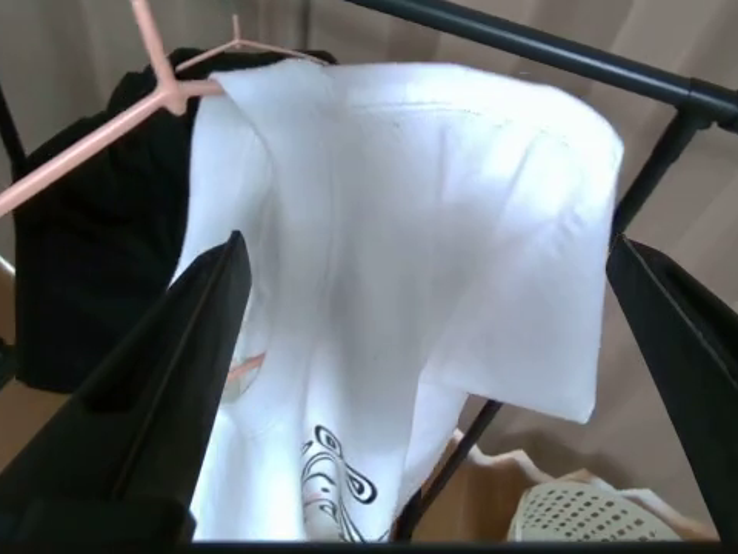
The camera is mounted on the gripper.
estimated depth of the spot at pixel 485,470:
139.9 cm
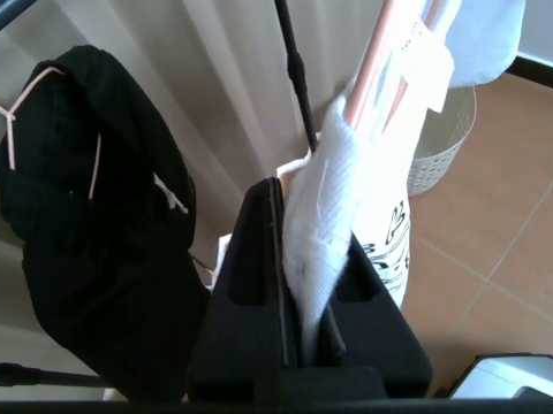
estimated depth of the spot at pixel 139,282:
52.2 cm
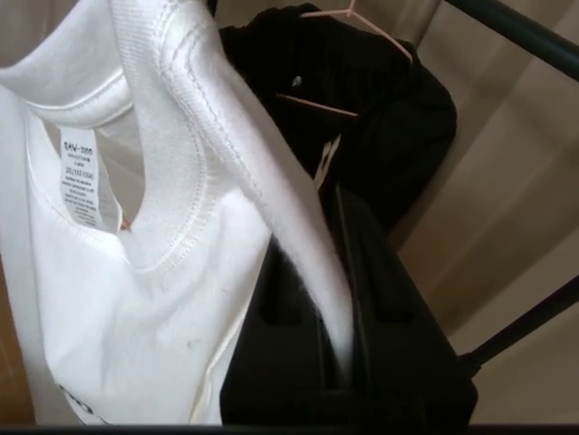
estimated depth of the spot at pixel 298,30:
52.6 cm
